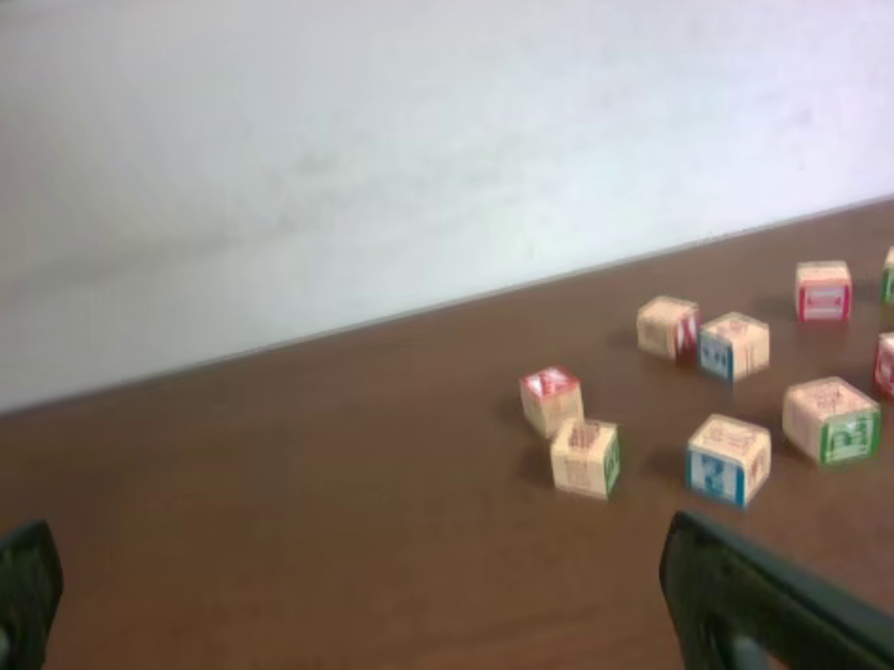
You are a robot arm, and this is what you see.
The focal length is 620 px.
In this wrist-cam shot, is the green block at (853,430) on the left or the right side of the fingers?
right

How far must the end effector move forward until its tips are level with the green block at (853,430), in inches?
7.7 inches

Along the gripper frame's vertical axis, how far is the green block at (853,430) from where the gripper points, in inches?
down: 4.6 inches

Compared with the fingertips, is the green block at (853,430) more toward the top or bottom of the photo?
top

